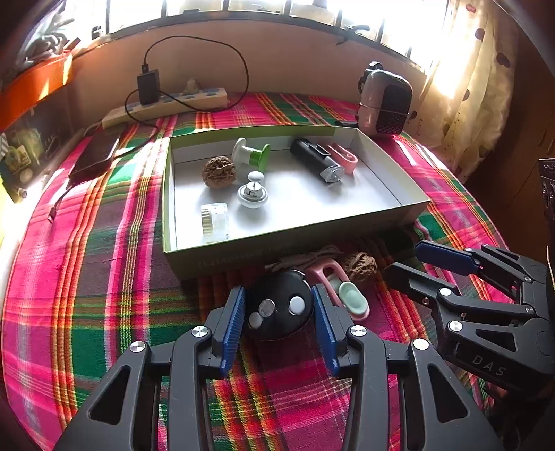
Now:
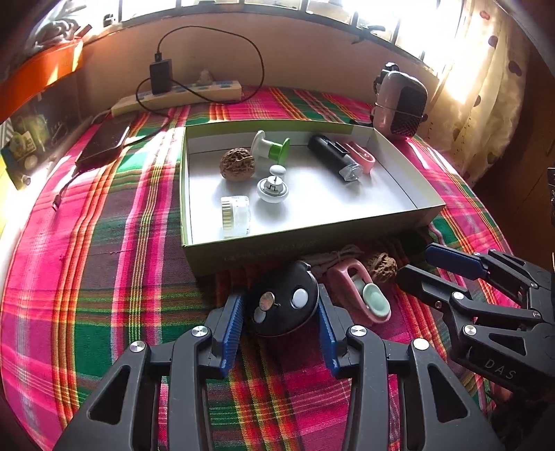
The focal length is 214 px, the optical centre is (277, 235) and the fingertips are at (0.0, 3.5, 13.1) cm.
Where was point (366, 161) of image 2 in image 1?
[348, 162]
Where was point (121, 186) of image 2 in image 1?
[112, 197]
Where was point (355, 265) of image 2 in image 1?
[331, 265]
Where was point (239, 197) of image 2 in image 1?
[218, 205]
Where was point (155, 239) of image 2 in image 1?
[144, 247]
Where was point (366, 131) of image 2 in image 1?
[349, 132]
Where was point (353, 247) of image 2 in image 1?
[332, 247]
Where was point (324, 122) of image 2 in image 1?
[306, 126]
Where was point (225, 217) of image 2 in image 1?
[205, 223]
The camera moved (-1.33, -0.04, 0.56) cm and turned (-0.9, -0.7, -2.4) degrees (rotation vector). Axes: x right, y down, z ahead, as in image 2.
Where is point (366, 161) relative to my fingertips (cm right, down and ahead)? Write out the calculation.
Same point in image 1: (348, 162)
Lens distortion: too large to triangulate
Depth by eye ≈ 21.7 cm
Right of the camera ≈ 10.1 cm
Down from the camera ≈ -8.4 cm
From the fingertips = (right, down, depth) − fingertips = (10.1, -8.4, 21.7) − (0.0, 3.5, 13.1) = (10.1, -11.9, 8.6) cm
Would closing now pinch that exact spot? no
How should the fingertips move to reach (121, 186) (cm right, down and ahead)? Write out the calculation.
Same point in image 1: (112, 197)
Lens distortion: too large to triangulate
Depth by eye ≈ 16.9 cm
Right of the camera ≈ -15.6 cm
Down from the camera ≈ -5.0 cm
From the fingertips = (right, down, depth) − fingertips = (-15.6, -5.0, 16.9) − (0.0, 3.5, 13.1) = (-15.6, -8.5, 3.8) cm
Would closing now pinch that exact spot? no
